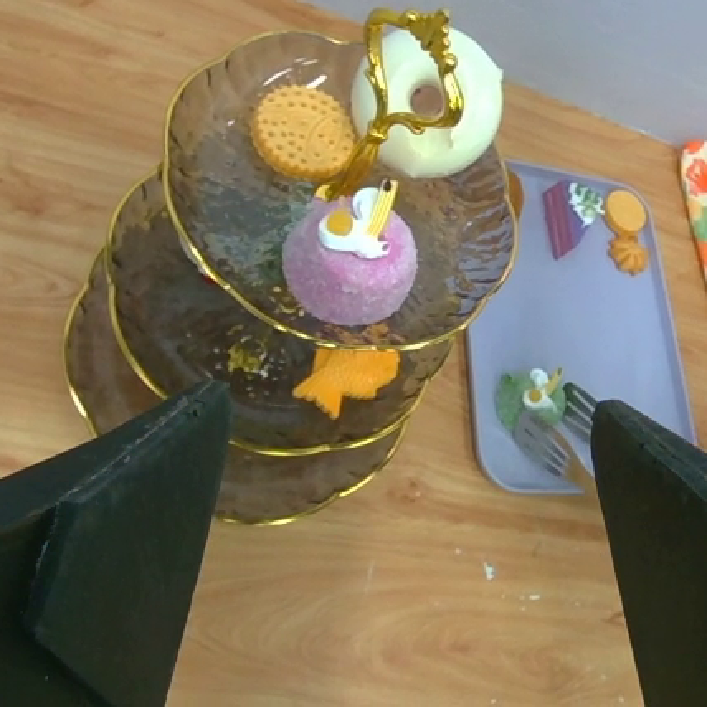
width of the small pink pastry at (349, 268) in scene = 2.1 inches
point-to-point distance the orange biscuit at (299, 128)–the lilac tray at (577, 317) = 15.4 inches
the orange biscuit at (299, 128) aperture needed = 1.8 inches
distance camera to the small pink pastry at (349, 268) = 11.1 inches
